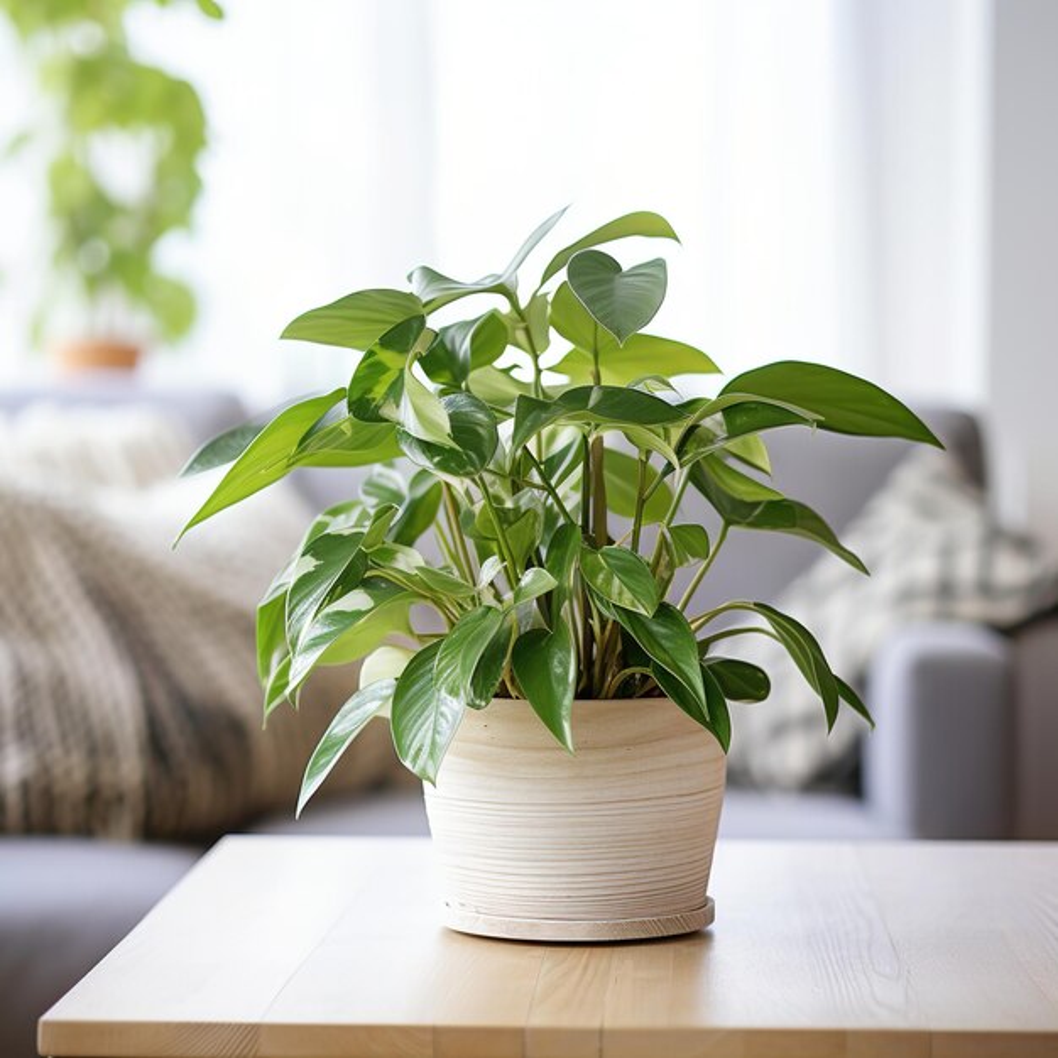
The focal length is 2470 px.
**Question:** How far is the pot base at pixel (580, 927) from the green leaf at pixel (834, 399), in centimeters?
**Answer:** 32.4 cm

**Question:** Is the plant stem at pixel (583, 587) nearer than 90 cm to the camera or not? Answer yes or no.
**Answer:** no

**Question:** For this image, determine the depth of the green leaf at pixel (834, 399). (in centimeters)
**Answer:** 137.1 cm

